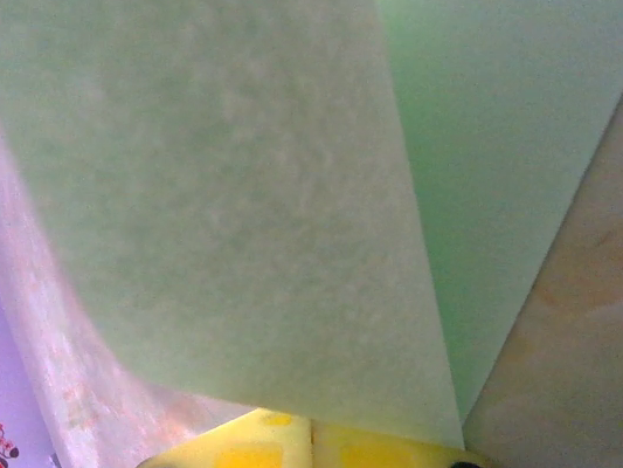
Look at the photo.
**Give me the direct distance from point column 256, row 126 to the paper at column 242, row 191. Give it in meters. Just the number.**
0.009

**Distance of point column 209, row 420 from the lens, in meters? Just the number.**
0.142

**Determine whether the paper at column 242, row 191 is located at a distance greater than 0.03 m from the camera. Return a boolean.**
True

